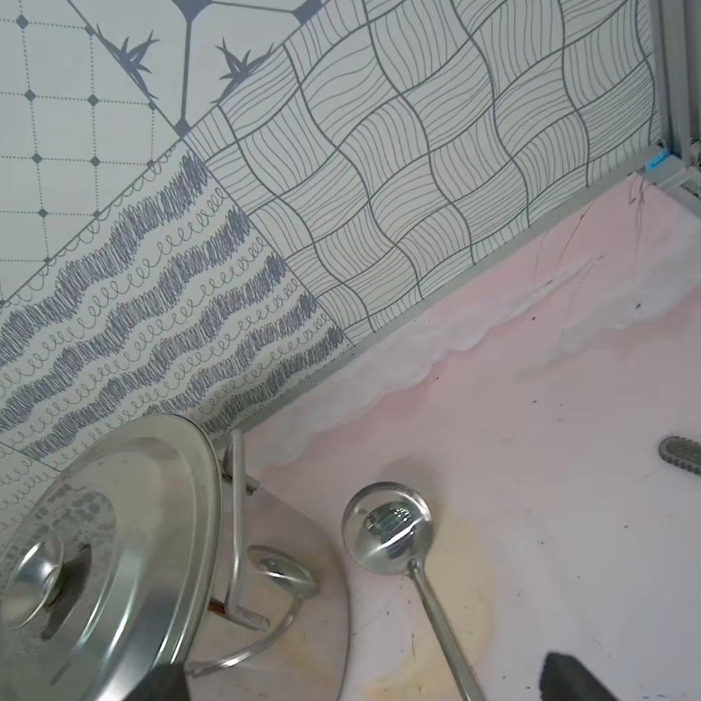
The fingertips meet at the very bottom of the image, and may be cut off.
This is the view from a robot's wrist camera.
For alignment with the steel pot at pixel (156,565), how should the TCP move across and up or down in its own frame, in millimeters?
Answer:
left by 120 mm, down by 109 mm
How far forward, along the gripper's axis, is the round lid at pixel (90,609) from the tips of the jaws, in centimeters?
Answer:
around 13 cm
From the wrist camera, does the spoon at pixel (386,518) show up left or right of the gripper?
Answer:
right
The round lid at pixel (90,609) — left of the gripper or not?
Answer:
yes
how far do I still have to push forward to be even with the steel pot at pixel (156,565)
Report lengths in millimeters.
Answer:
around 146 mm
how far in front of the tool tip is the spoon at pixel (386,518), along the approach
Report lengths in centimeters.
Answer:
around 23 cm
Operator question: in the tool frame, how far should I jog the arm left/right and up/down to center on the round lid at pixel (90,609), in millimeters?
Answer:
left by 156 mm, down by 129 mm
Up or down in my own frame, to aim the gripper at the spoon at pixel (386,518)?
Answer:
down
